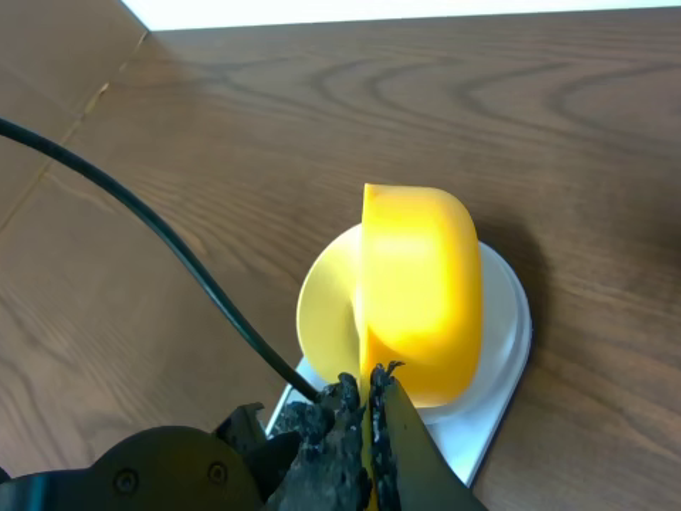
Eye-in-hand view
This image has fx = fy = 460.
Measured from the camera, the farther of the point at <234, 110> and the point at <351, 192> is the point at <234, 110>.
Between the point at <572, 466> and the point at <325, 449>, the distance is 26.5 centimetres.
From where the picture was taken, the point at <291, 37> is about 64.2 centimetres away.
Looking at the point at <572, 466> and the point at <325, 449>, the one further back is the point at <572, 466>.
